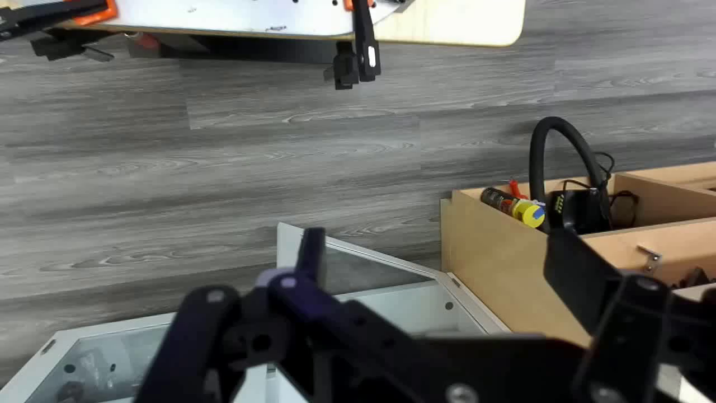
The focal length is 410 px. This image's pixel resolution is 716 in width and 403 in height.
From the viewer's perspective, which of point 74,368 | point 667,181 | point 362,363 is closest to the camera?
point 362,363

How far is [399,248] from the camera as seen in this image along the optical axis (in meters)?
1.490

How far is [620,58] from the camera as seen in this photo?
4.902 ft

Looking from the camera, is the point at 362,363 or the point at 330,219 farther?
the point at 330,219

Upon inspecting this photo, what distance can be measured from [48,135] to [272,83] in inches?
25.60

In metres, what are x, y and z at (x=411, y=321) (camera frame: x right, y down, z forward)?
(0.173, 0.400, 1.387)

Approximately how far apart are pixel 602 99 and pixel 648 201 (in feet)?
1.330

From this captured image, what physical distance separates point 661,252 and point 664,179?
531 mm

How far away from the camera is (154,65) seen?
1181 millimetres

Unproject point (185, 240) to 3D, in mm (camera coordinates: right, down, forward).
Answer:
(-564, 124, 1326)

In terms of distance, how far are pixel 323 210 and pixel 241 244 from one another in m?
0.294

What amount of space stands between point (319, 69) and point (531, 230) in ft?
2.551

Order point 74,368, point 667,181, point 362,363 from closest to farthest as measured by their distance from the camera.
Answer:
point 362,363 → point 74,368 → point 667,181

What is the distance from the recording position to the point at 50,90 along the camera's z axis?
1147mm

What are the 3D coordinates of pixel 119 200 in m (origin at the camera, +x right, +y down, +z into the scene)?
(-0.735, -0.008, 1.255)

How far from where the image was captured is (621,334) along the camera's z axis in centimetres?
8.9

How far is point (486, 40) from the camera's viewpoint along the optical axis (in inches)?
18.75

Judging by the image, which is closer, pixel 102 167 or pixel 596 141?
pixel 102 167

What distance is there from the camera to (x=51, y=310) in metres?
1.297

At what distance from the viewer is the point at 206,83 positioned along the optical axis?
122.2 centimetres

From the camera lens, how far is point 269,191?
1.341 metres

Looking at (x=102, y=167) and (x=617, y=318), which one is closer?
(x=617, y=318)

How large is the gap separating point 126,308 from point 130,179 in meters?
0.430
